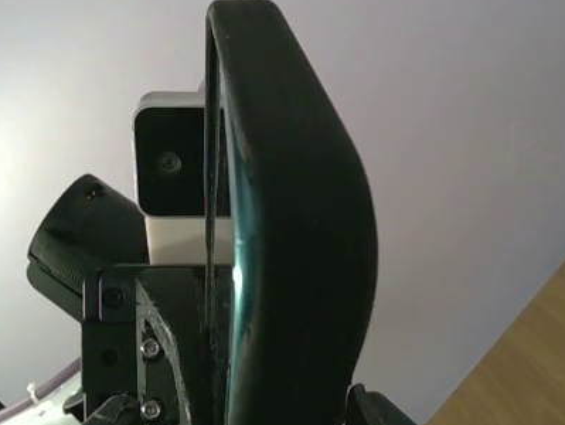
In terms of depth, which comes first from the camera: the spot at pixel (157,411) or the spot at pixel (94,142)? Answer in a sentence.

Comparing the spot at pixel (157,411) and the spot at pixel (94,142), the smaller distance from the camera belongs to the spot at pixel (157,411).

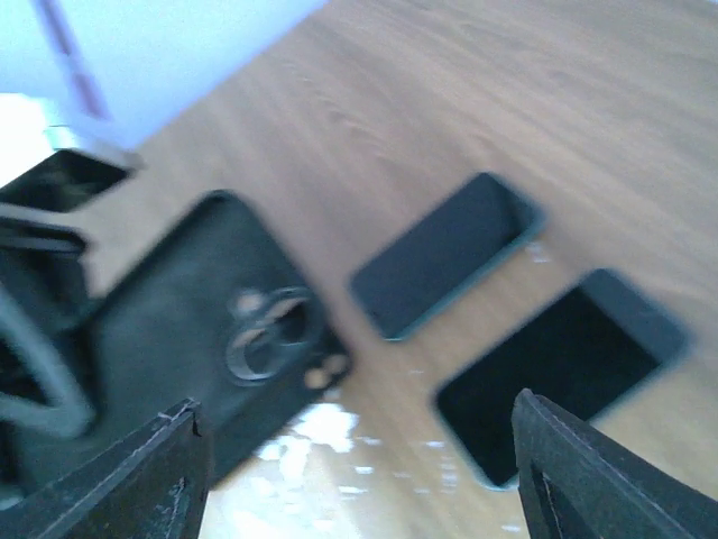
In terms of depth, which comes first from the camera: the spot at pixel (130,344) or the spot at pixel (657,357)? Answer in a sentence.

Comparing the spot at pixel (130,344) and the spot at pixel (657,357), the smaller distance from the camera belongs to the spot at pixel (130,344).

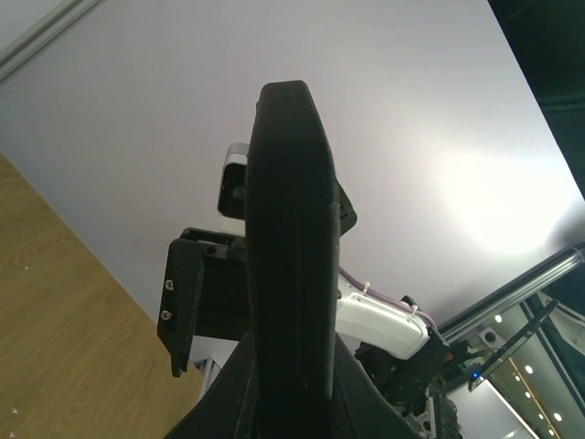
In terms of depth, which comes first from the camera: the spot at pixel (144,67) or the spot at pixel (216,369)? Answer in a sentence.

Comparing the spot at pixel (144,67) and the spot at pixel (216,369), the smaller distance from the camera belongs to the spot at pixel (144,67).

